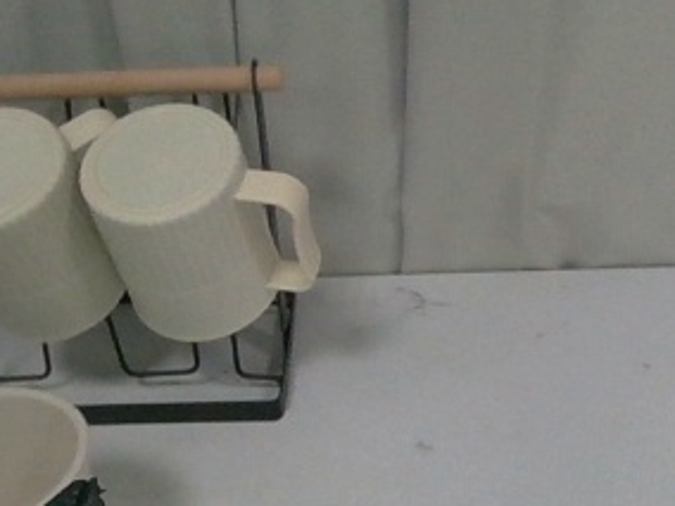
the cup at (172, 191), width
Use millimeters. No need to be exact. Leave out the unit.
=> 88
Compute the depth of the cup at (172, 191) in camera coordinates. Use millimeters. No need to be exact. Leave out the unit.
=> 426
